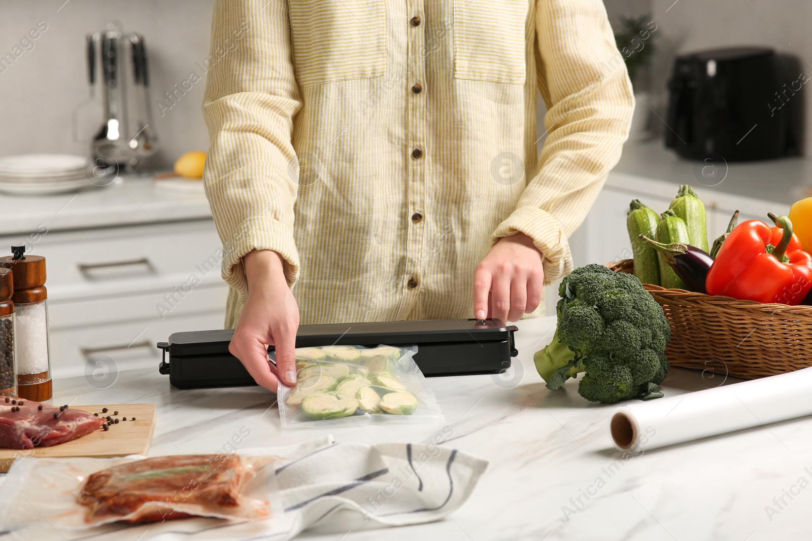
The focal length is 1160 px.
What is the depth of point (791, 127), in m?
2.441
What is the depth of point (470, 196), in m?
1.475
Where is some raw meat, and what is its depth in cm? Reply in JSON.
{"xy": [164, 488], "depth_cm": 94.4}
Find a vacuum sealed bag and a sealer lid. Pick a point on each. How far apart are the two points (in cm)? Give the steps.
Vacuum sealed bag: at (356, 388), depth ≈ 114.3 cm
Sealer lid: at (354, 334), depth ≈ 122.5 cm
Offset across the image ≈ 4.9 cm
Depth offset = 122.5 - 114.3 = 8.2 cm
Distance = sqrt(offset across the image^2 + depth offset^2) = sqrt(4.9^2 + 8.2^2) = 9.6 cm
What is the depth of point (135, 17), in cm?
265.7
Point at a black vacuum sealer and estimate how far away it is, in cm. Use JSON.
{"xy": [426, 334], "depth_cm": 123.1}
